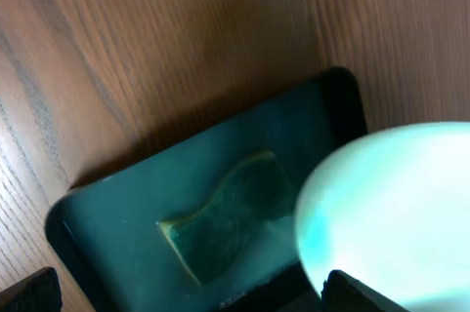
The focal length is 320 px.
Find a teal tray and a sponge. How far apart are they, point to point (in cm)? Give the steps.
Teal tray: pixel (121, 261), depth ≈ 27.6 cm
Sponge: pixel (218, 221), depth ≈ 29.6 cm
Offset across the image ≈ 9.2 cm
Depth offset = 29.6 - 27.6 = 2.0 cm
Straight-line distance = sqrt(offset across the image^2 + depth offset^2) = sqrt(9.2^2 + 2.0^2) = 9.4 cm
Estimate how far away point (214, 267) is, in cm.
30.6
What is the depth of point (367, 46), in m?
0.305
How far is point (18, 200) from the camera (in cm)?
24.1
